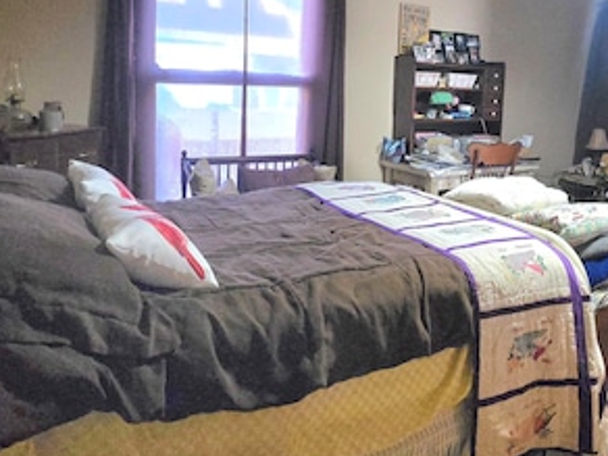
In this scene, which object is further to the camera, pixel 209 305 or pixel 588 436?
pixel 588 436

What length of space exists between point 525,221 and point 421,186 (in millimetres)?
1864

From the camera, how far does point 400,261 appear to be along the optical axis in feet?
5.35

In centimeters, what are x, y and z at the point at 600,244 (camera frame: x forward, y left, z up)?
(201, -116, -6)

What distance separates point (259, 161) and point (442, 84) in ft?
5.09

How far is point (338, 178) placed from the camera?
4.04 metres

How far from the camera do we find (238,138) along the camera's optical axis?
3.80 meters

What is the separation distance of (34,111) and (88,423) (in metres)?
2.47

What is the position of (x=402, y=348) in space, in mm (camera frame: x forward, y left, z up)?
(1533, -280, -315)

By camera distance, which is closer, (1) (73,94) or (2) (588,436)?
(2) (588,436)

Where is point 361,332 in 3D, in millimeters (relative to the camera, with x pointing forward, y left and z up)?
(1466, -161, -255)

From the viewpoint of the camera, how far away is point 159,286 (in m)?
1.40

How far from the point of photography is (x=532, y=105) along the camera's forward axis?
15.5 feet

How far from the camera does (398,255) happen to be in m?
1.69

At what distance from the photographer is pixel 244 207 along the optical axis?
7.86 feet

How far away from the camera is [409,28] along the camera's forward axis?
4.03 metres

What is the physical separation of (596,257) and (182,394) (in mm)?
1570

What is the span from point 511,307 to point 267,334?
76 centimetres

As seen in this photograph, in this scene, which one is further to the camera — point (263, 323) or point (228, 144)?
point (228, 144)

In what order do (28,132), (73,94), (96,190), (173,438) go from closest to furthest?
(173,438) < (96,190) < (28,132) < (73,94)

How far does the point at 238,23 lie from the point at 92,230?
2.43 metres

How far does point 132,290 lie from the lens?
1.26 metres

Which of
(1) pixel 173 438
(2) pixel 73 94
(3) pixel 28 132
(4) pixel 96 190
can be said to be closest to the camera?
(1) pixel 173 438
